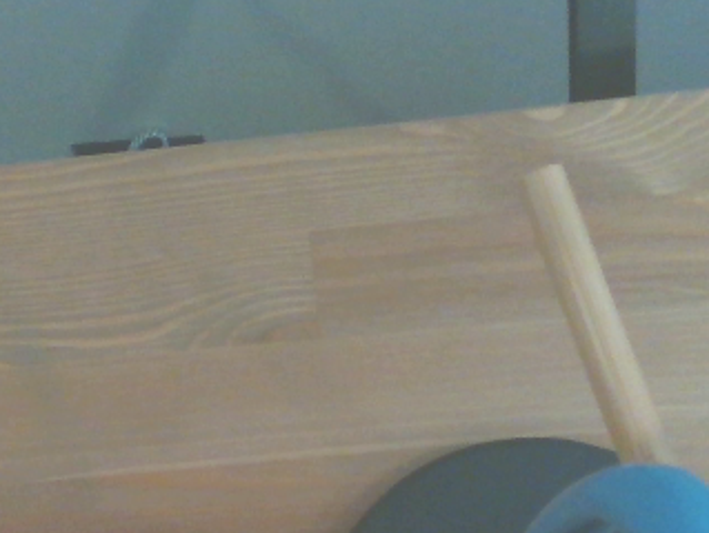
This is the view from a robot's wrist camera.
Need depth of point (181, 198) from the camera. Answer in cm. Leave out the unit. 54.1
depth from camera for point (30, 409)
Answer in cm. Leave out the unit. 50.7
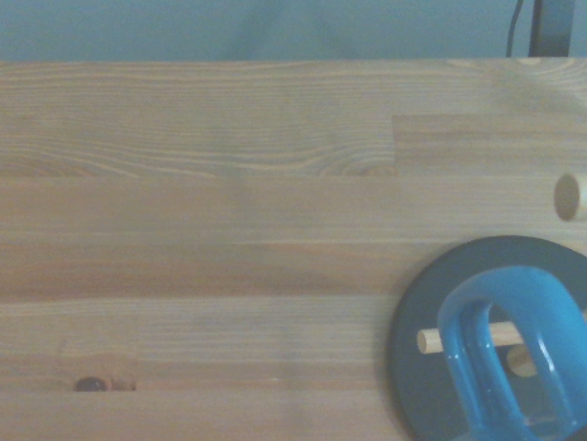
Need depth of point (61, 132) from the camera. Answer in cm. Leave out the unit. 51.7
depth from camera for point (52, 351)
Answer in cm. Leave out the unit. 46.4
